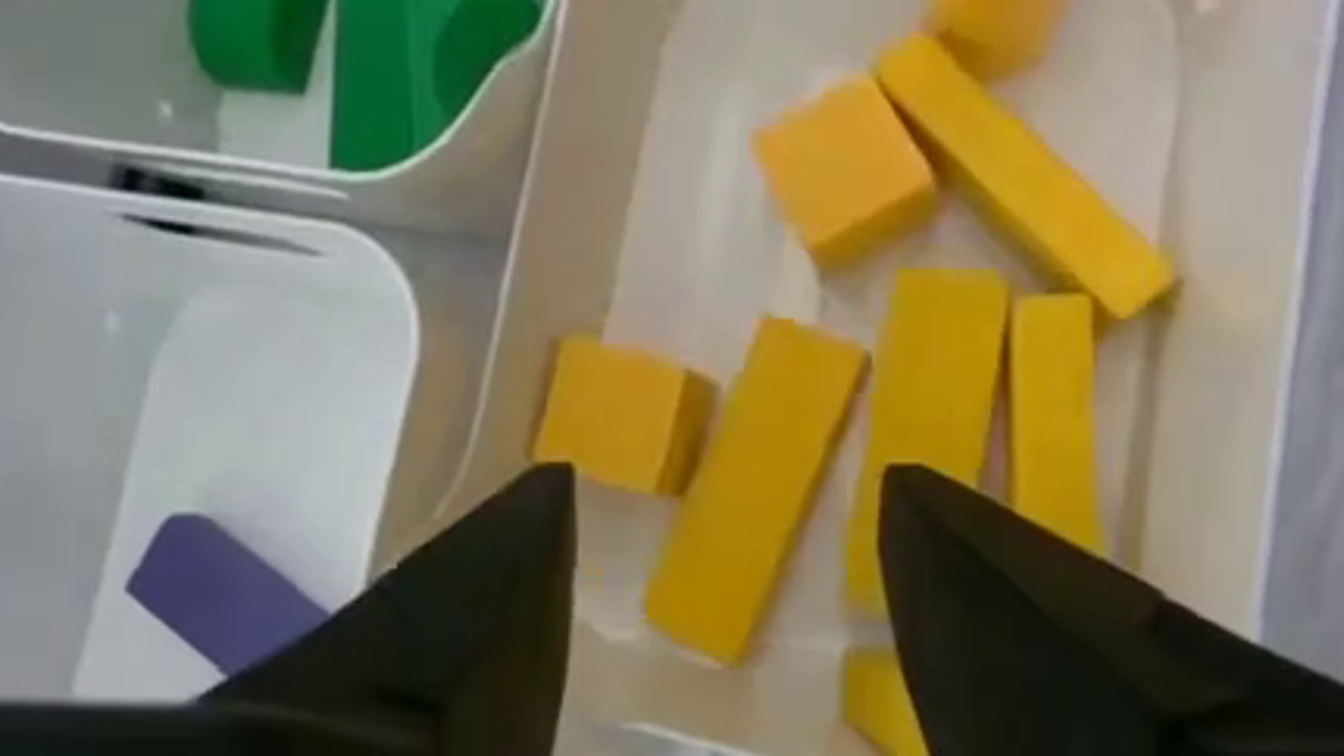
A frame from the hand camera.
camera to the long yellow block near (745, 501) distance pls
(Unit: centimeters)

22.6 cm

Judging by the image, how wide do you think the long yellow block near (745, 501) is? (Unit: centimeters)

2.5 cm

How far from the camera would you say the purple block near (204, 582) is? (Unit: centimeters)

26.8 cm

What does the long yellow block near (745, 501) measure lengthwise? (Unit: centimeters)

7.5 cm

